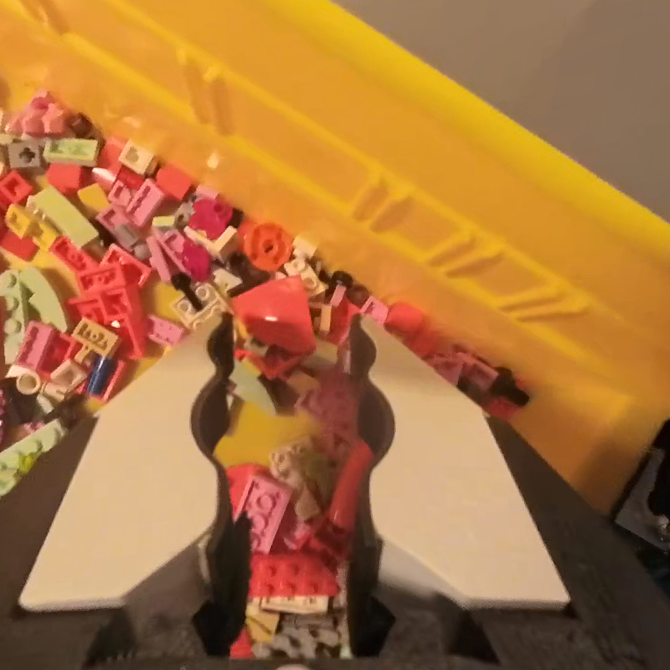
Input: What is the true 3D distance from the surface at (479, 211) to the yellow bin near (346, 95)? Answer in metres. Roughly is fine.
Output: 0.03 m
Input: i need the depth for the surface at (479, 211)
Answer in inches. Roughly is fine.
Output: 4 in
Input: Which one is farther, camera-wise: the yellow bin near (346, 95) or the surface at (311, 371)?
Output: the surface at (311, 371)
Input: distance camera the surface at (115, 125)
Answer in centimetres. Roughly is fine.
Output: 16 cm
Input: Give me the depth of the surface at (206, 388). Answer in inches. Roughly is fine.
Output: 4 in
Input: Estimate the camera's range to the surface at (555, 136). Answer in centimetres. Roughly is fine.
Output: 19 cm
